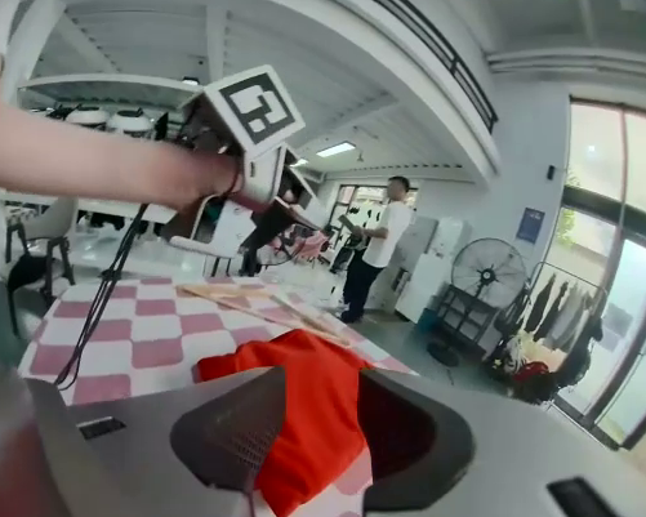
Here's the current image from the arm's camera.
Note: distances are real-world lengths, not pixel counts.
The spot at <422, 154> and the spot at <351, 103> are 1.52 m apart.
The z-distance from the camera to the spot at <458, 116> is 1.66 m.
In camera coordinates, the spot at <351, 103> has a depth of 2.28 m.
The spot at <274, 232> is at a depth of 0.22 m.
